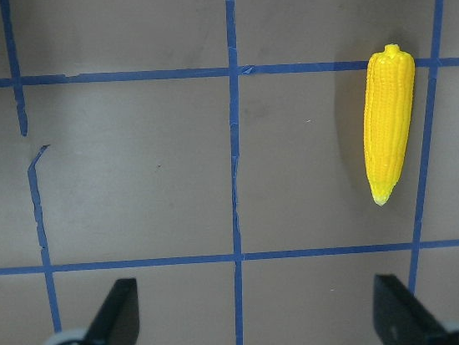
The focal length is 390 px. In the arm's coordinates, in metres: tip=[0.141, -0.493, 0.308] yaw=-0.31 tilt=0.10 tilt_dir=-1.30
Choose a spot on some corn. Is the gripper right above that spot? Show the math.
Corn: pixel (390, 68)
Spot straight below the gripper: (222, 145)
Offset right in the image ≈ 0.179 m
Offset up in the image ≈ 0.087 m
Image right, in the arm's axes = (cos(yaw), sin(yaw)) = (cos(-0.31), sin(-0.31)) = (0.952, -0.305)
Image up, in the arm's axes = (-sin(yaw), cos(yaw)) = (0.305, 0.952)
Move = offset right * image right + offset up * image up = 0.179 * (0.952, -0.305) + 0.087 * (0.305, 0.952) = (0.197, 0.028) m
Target = tip + move = (0.141, -0.493) + (0.197, 0.028) = (0.338, -0.465) m
Length of the move = sqrt(0.197^2 + 0.028^2) = 0.199 m
Lined up (within 0.02 m)? 0.199 >= 0.02, so no
